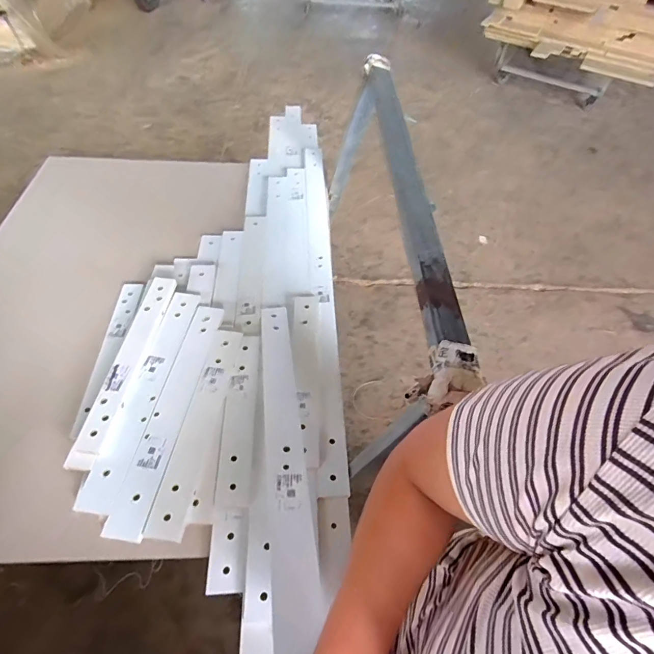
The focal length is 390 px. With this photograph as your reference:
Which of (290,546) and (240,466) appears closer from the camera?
(290,546)

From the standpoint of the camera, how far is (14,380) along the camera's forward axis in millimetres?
810

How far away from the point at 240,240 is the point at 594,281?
5.620 ft

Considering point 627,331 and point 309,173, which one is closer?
point 309,173

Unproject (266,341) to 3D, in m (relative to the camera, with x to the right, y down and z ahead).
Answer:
(-0.132, 0.031, 0.846)

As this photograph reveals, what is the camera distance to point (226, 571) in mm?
643

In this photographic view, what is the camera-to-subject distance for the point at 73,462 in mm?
670

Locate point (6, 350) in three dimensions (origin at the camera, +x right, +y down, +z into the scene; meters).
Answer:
(-0.667, 0.049, 0.812)

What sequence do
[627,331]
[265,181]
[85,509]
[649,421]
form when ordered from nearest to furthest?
[649,421] < [85,509] < [265,181] < [627,331]

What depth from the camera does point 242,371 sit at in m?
0.820

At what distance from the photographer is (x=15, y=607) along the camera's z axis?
1067 mm

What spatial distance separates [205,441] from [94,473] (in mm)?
186

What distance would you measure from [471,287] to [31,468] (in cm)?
173.3

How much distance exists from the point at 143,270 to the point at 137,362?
34.2 cm

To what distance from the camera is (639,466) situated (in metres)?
0.162

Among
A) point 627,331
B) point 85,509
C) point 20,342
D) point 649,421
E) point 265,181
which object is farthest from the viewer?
point 627,331

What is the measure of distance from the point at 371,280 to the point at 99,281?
45.94 inches

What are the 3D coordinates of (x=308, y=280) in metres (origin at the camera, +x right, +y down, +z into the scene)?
(-0.048, -0.121, 1.013)

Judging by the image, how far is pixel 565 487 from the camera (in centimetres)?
18.7

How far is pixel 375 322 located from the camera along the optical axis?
5.675ft

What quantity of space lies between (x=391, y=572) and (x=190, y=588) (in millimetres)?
1023

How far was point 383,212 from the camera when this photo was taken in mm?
2057

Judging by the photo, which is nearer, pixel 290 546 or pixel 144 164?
pixel 290 546
